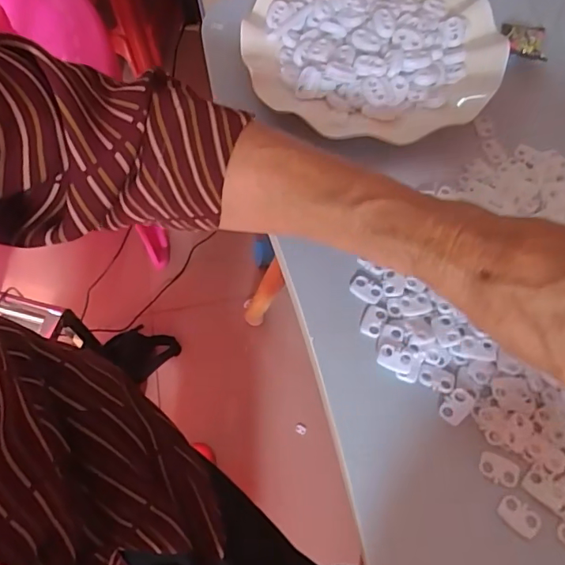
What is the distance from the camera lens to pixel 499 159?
33.1 centimetres

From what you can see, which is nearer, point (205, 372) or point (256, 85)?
point (256, 85)

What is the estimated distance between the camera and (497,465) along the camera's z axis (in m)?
0.25

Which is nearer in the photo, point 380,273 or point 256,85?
point 380,273

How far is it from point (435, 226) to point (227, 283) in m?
0.89

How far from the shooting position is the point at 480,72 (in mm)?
345

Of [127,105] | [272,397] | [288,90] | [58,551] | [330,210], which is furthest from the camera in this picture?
[272,397]

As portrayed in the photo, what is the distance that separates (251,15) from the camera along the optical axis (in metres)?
0.36

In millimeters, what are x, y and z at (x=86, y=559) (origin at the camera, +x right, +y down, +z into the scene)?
(-122, 171, 316)

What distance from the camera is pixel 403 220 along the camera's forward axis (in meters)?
0.22

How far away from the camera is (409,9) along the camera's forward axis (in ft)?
1.17

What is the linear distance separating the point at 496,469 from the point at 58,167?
0.27m

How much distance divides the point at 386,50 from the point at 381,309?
0.593 ft

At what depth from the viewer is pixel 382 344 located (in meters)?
0.27

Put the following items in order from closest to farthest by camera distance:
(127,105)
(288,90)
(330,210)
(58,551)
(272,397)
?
(330,210) → (127,105) → (58,551) → (288,90) → (272,397)

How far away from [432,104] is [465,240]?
0.518ft

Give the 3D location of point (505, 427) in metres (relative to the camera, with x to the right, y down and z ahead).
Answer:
(0.108, 0.070, 0.251)

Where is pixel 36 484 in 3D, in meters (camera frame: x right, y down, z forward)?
(-0.139, 0.114, 0.286)

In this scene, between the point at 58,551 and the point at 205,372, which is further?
the point at 205,372

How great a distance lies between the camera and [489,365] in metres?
0.27

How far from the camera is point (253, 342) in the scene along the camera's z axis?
104.7 centimetres

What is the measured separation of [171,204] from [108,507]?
21.0 centimetres

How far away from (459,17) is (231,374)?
2.654 feet
